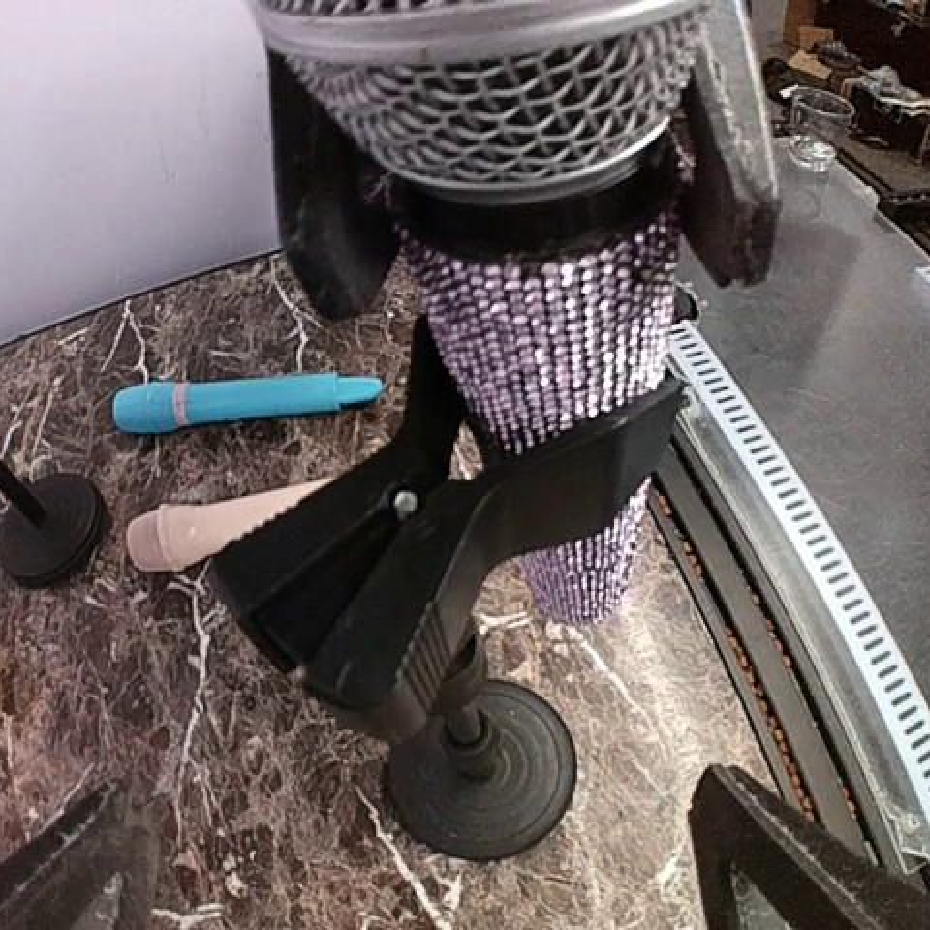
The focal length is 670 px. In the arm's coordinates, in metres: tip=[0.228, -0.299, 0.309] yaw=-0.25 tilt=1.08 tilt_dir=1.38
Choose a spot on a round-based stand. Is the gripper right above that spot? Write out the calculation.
Round-based stand: at (471, 818)
Where the gripper would land: (488, 882)
Offset right in the picture: about -0.008 m
Offset up in the picture: about 0.038 m
Picture right, in the arm's axes = (cos(yaw), sin(yaw)) = (cos(-0.25), sin(-0.25)) = (0.969, -0.247)
Picture up, in the arm's axes = (-sin(yaw), cos(yaw)) = (0.247, 0.969)
Move = offset right * picture right + offset up * picture up = -0.008 * (0.969, -0.247) + 0.038 * (0.247, 0.969) = (0.002, 0.039) m
Goal = tip + move = (0.228, -0.299) + (0.002, 0.039) = (0.230, -0.260) m
Length of the move = sqrt(0.002^2 + 0.039^2) = 0.039 m
Lined up (within 0.02 m)? 0.039 >= 0.02, so no
